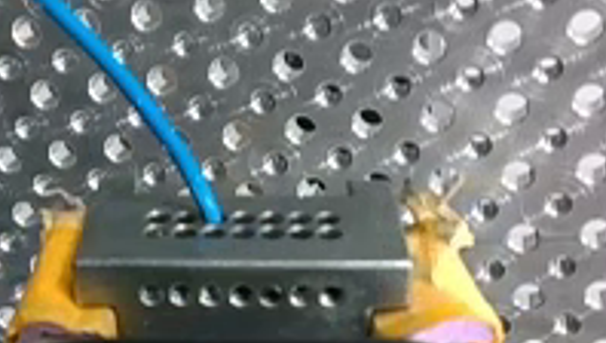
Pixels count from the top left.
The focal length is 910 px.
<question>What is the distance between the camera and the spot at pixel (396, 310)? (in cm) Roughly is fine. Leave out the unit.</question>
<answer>12</answer>
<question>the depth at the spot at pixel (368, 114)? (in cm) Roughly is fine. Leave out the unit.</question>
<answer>27</answer>
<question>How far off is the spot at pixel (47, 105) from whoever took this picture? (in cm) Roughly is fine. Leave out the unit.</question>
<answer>29</answer>
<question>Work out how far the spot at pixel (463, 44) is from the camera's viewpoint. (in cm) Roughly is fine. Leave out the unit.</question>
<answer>26</answer>
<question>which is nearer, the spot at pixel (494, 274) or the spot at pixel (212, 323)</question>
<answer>spot at pixel (212, 323)</answer>
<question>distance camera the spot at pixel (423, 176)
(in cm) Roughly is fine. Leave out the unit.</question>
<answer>27</answer>
